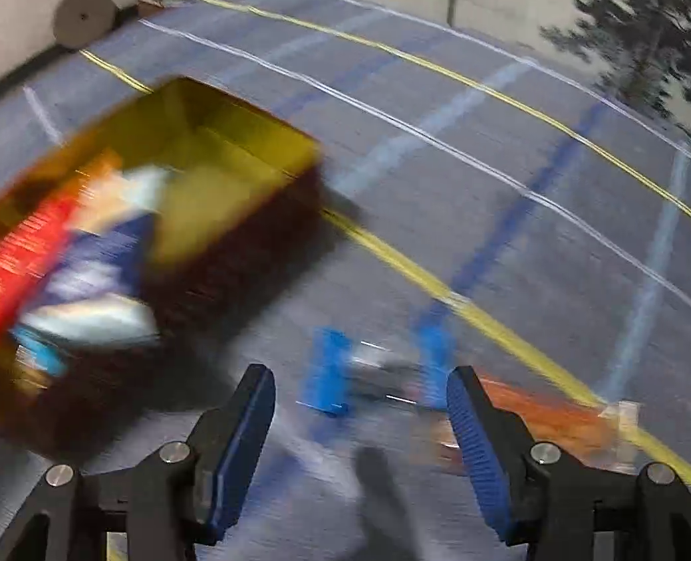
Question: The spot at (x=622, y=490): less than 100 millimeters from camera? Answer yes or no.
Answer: Yes

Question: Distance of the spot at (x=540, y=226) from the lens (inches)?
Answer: 9.6 inches

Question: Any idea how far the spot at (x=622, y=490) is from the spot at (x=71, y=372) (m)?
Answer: 0.195 meters

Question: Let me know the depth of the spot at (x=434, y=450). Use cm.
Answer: 17.2 centimeters

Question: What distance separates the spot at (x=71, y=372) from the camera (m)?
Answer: 0.146 meters

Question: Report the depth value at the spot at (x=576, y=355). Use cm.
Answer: 19.4 centimeters

